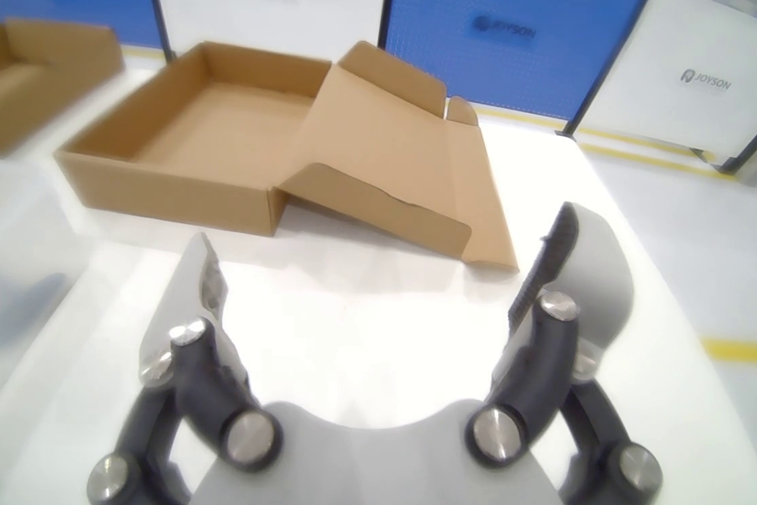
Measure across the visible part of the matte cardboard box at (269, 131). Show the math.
Actual size ~ 48.9 cm
Edge pixels: (111, 110), (488, 162)
Apparent size = sqrt((488 - 111)**2 + (162 - 110)**2) = 381 px
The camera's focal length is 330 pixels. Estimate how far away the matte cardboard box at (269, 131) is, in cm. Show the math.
Distance from the camera = focal length * actual size / apparent size = 330 * 48.9 / 381 = 42.4 cm
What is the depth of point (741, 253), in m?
1.94
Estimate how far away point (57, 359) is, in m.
0.23
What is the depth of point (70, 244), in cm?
29.0
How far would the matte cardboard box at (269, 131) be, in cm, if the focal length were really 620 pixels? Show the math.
Distance from the camera = focal length * actual size / apparent size = 620 * 48.9 / 381 = 79.6 cm
